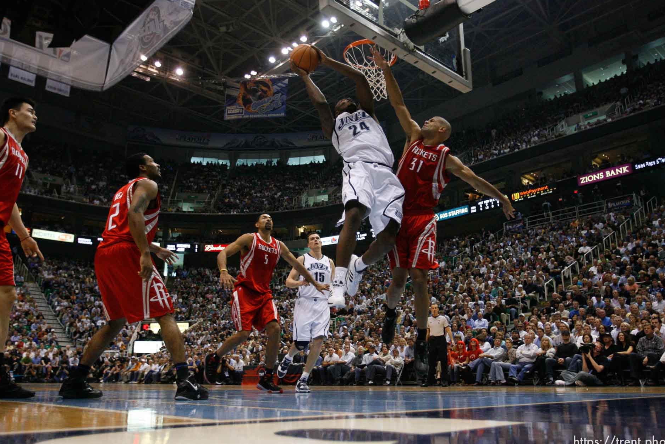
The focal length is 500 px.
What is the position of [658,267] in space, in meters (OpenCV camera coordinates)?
(7.40, 1.04, 11.38)

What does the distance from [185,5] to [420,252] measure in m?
7.26

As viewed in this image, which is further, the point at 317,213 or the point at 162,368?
the point at 317,213

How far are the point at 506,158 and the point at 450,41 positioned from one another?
16.6 metres

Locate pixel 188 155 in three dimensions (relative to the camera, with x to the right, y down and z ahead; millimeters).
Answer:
(-9603, -4463, 33715)

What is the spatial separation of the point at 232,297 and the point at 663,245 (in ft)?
37.5

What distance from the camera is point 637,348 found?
7.81m

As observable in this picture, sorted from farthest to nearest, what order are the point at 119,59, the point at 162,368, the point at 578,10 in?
the point at 578,10 > the point at 162,368 > the point at 119,59

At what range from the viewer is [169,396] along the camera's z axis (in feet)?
14.9

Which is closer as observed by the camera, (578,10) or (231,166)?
(578,10)

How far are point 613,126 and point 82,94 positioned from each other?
27.9 metres

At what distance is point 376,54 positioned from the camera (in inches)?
184

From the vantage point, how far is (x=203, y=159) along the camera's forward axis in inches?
1336

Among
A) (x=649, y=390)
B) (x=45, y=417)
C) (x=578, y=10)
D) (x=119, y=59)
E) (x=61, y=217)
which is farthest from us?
(x=61, y=217)

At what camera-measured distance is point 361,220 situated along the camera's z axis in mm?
3723

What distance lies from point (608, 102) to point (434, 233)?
20.6m

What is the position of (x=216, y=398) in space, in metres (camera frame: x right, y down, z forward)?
(-0.92, 1.40, 4.01)

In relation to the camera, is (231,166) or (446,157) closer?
(446,157)

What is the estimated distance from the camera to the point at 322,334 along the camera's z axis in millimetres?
6365

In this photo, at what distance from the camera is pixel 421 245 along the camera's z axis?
3.97 meters

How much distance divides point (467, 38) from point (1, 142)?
76.5 ft

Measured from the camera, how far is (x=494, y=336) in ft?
33.6

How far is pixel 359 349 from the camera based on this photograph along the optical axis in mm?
12166
